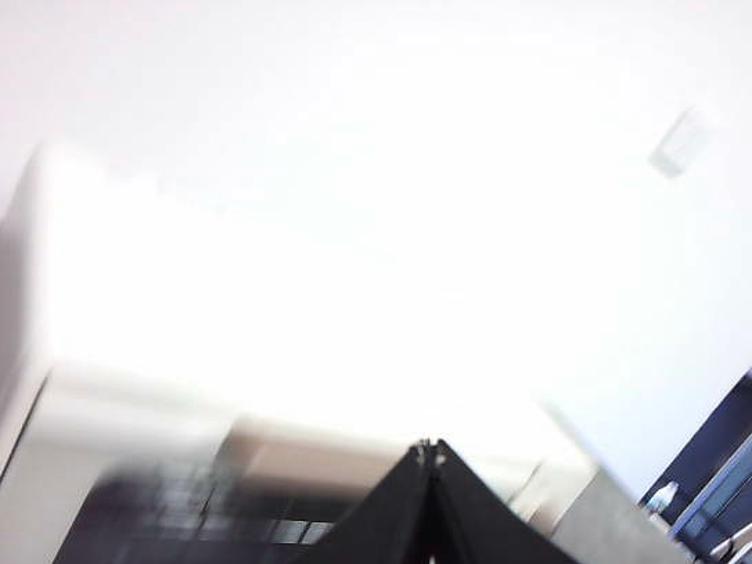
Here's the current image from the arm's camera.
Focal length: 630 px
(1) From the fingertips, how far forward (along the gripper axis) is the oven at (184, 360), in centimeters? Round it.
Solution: About 13 cm
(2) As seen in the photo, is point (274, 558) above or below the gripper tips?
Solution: Below
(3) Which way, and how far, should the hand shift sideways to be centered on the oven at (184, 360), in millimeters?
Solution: Left by 102 mm
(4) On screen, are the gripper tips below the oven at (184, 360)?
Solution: Yes
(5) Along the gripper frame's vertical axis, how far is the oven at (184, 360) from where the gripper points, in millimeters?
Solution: Down by 30 mm
